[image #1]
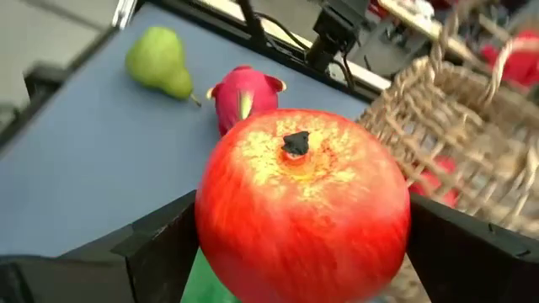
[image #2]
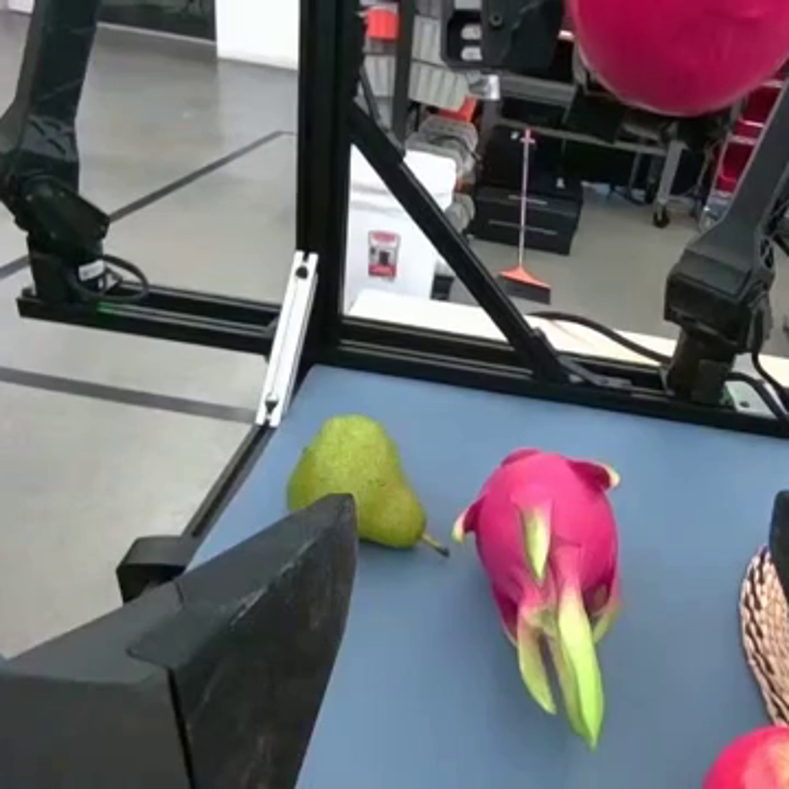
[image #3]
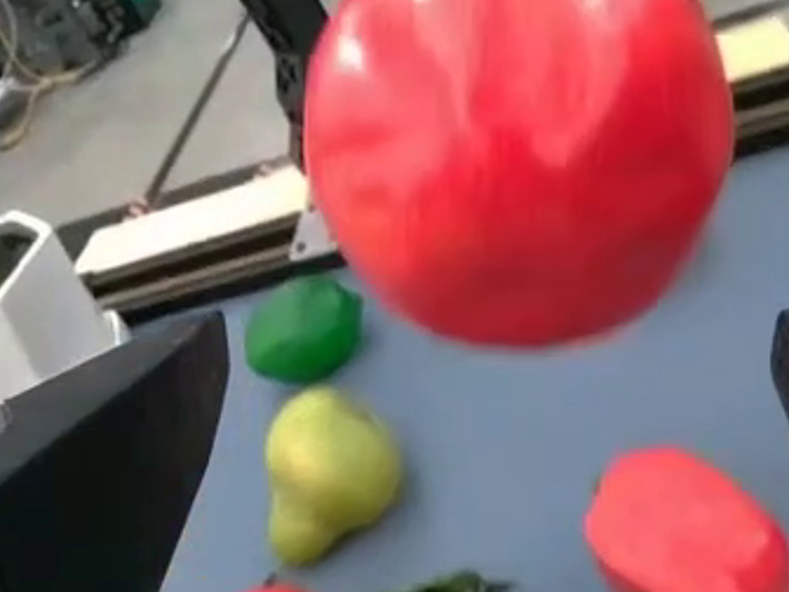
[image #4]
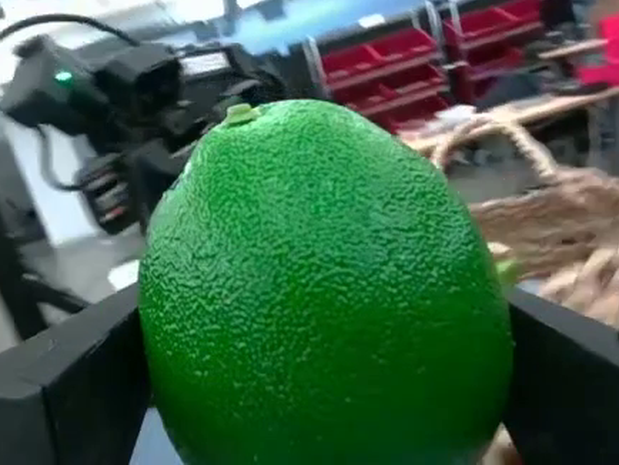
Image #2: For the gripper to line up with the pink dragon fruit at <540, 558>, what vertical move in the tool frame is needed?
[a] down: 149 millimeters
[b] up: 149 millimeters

a

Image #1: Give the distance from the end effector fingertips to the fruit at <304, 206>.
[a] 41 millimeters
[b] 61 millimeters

a

